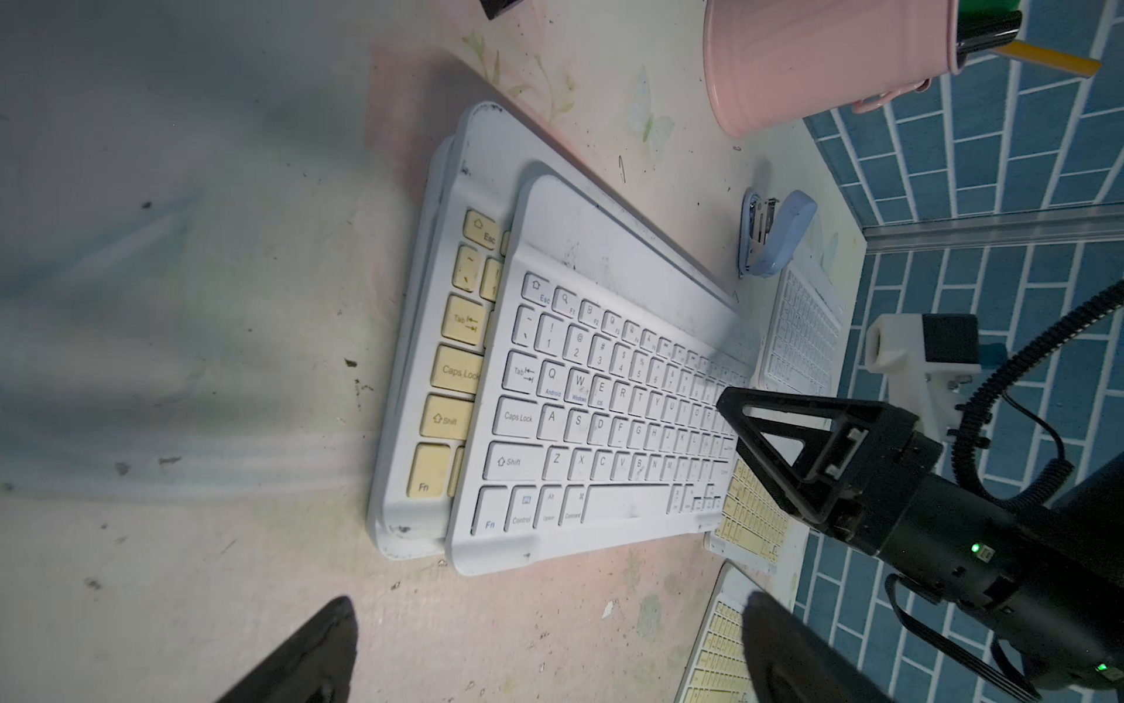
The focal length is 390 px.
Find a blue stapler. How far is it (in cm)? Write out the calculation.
Location: (776, 234)
Edge pixels: (774, 274), (779, 202)
Span in the image = sqrt((779 - 774)**2 + (274 - 202)**2) = 72 px
Actual span ~ 5.2 cm
Depth = focal length * actual span / span in the image = 390 * 5.2 / 72 = 28.2 cm
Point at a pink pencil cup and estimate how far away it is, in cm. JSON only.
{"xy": [809, 61], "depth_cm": 21.6}
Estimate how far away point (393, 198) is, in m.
0.14
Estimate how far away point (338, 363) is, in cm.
13.4
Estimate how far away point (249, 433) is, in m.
0.12
